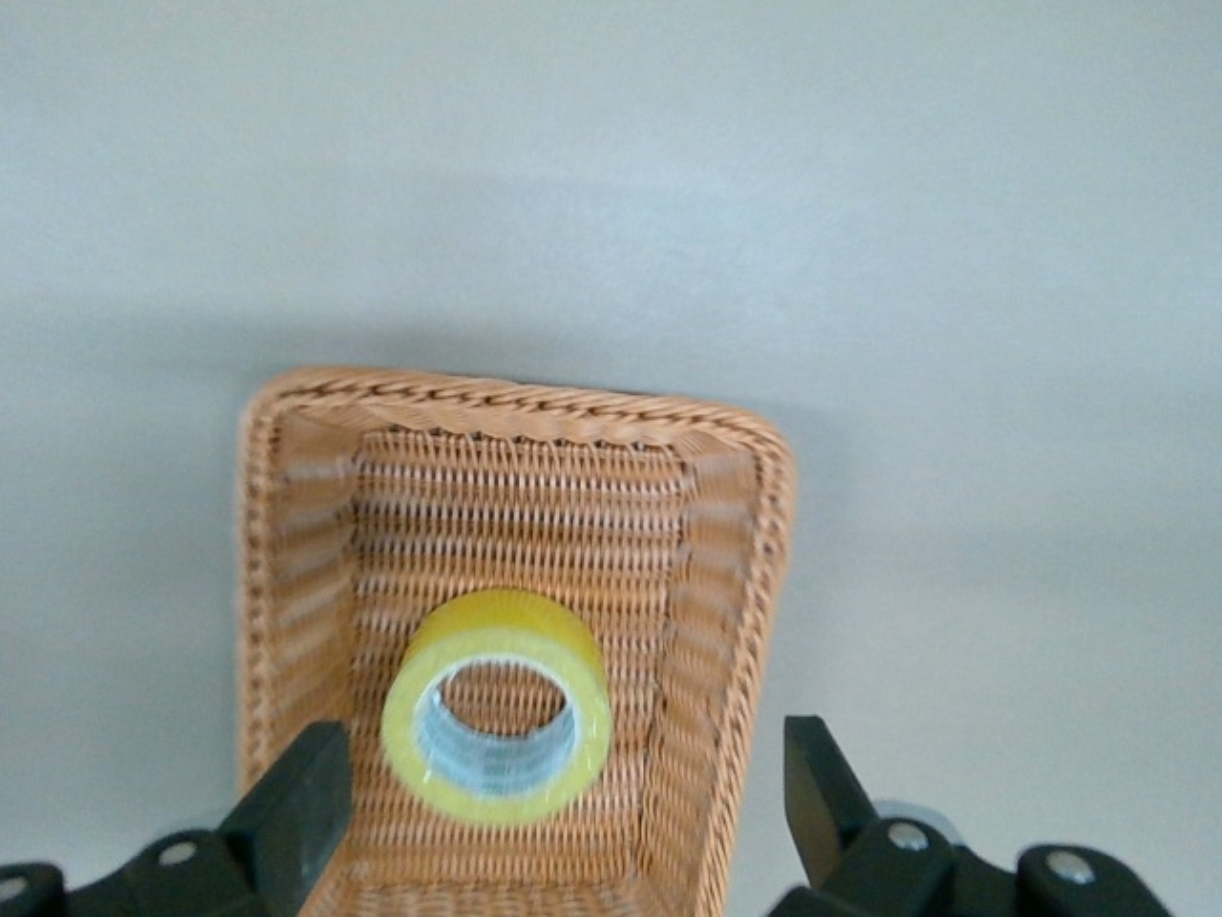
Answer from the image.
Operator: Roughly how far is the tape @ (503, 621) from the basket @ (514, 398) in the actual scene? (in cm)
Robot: I get 11.5 cm.
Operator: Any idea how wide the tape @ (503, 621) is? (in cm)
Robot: My estimate is 11.0 cm.
